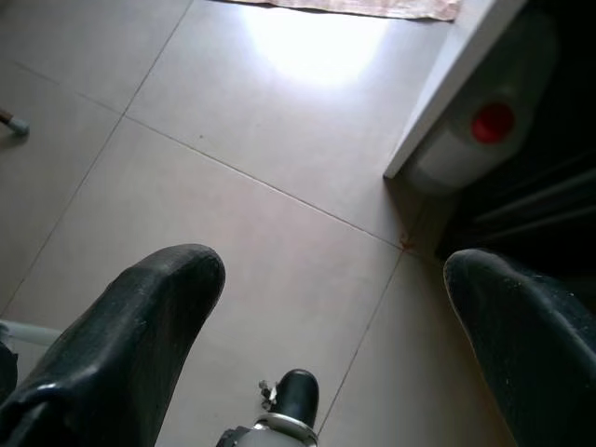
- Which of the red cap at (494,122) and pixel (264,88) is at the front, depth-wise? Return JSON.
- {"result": "red cap at (494,122)"}
